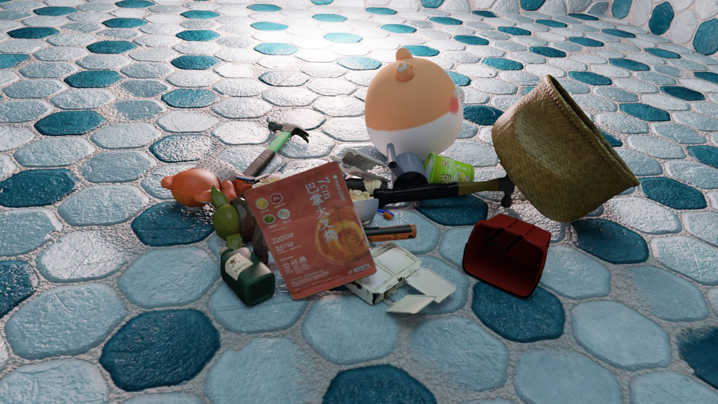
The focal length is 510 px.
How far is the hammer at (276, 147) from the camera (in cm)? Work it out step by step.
Opposite edges: (242, 173), (305, 130)
Actual size across the line of sight ≈ 19.6 cm
Size in pixels = √((305 - 242)² + (173 - 130)²) = 76 px
Distance = focal length · actual size / size in pixels = 510 · 19.6 / 76 = 131.5 cm
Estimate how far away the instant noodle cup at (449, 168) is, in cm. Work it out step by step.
Opposite edges: (424, 168), (474, 168)
Actual size across the line of sight ≈ 11.9 cm
Size in pixels = 474 - 424 = 50 px
Distance = focal length · actual size / size in pixels = 510 · 11.9 / 50 = 121.4 cm
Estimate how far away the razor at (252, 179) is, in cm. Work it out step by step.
Opposite edges: (235, 177), (269, 175)
Actual size across the line of sight ≈ 7.7 cm
Size in pixels = √((269 - 235)² + (177 - 175)²) = 34 px
Distance = focal length · actual size / size in pixels = 510 · 7.7 / 34 = 115.5 cm
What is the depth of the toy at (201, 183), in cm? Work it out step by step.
Opposite edges: (161, 180), (251, 187)
Actual size across the line of sight ≈ 19.7 cm
Size in pixels = √((251 - 161)² + (187 - 180)²) = 90 px
Distance = focal length · actual size / size in pixels = 510 · 19.7 / 90 = 111.6 cm
